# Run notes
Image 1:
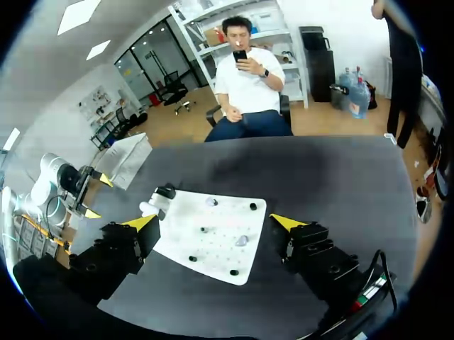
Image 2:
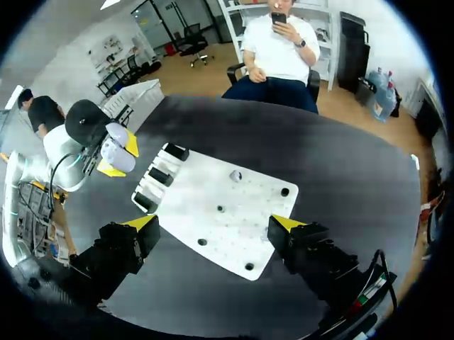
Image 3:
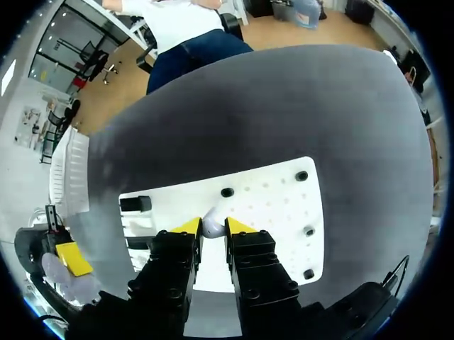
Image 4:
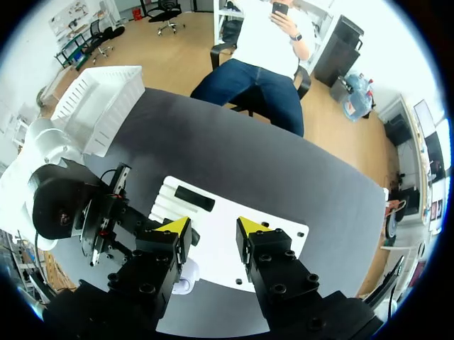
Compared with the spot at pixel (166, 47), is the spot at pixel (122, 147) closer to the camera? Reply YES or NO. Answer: YES
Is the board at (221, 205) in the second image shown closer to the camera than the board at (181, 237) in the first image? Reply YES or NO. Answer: YES
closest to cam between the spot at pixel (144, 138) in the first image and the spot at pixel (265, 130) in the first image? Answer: The spot at pixel (144, 138) in the first image
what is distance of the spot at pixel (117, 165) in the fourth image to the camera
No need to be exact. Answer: 28 cm
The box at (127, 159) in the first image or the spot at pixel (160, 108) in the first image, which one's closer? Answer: The box at (127, 159) in the first image
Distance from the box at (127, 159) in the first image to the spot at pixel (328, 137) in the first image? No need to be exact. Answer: 64 cm
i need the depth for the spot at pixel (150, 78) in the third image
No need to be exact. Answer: 59 cm
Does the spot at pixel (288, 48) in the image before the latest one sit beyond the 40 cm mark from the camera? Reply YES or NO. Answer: NO
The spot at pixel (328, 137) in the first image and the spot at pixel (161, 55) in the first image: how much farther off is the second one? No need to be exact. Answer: 277 cm
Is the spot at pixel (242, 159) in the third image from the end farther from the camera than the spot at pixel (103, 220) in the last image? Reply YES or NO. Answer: YES
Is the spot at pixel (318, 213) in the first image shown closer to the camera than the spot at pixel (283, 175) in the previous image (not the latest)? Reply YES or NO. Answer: NO
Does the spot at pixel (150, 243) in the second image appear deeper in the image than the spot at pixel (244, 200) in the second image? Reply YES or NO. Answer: NO
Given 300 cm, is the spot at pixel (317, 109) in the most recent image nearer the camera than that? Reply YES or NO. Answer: YES
